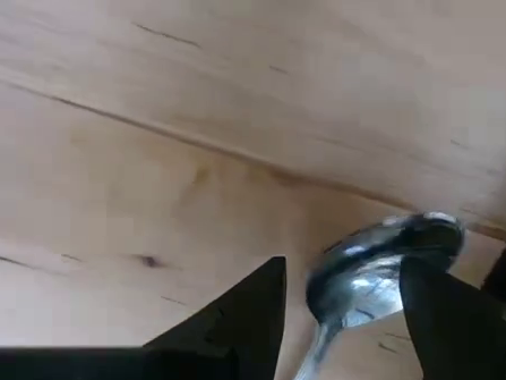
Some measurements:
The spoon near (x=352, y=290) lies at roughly 12.1 cm from the camera.
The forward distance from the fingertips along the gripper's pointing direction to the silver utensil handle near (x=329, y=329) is 1.1 cm.
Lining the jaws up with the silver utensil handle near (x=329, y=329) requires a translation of 0.3 cm left and 3.0 cm down.
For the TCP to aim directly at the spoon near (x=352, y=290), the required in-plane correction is 0.4 cm right and 1.3 cm down.
